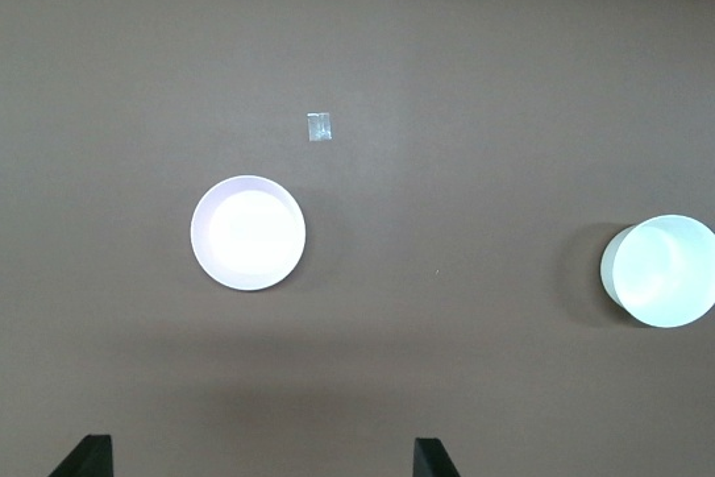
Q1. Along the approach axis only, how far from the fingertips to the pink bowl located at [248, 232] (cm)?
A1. Roughly 40.7 cm

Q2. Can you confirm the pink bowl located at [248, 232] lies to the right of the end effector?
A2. No

